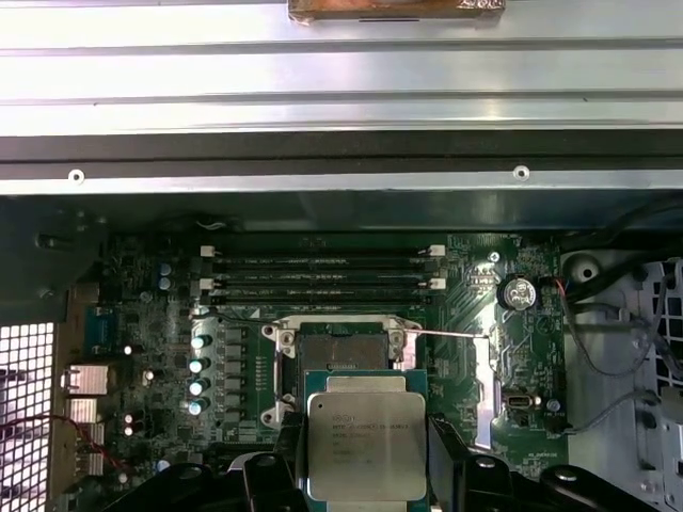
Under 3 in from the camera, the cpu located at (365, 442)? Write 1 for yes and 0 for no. 0
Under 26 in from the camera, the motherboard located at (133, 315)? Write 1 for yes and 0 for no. 1
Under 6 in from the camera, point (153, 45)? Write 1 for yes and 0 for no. 0
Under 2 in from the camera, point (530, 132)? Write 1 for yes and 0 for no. 0
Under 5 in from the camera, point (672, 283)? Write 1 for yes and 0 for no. 0
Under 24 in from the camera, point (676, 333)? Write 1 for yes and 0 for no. 1
